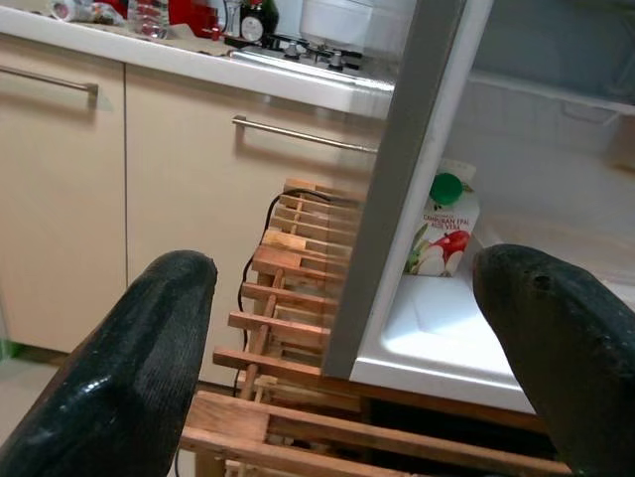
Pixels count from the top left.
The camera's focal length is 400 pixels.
[request] Is pixel (427, 282) or is pixel (4, 64) the farther one from the camera? Return JSON.
[reply] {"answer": "pixel (4, 64)"}
[request] Tell me the distance from the viewpoint to pixel (8, 372). Report lengths in inches. Return JSON.
[reply] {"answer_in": 36.6}
[request] Estimate the camera's range to pixel (518, 292). Report lengths in inches. Return JSON.
[reply] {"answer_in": 3.3}
[request] how far between pixel (427, 282) and pixel (460, 404)
Report lengths in inches. Return JSON.
[reply] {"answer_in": 4.3}
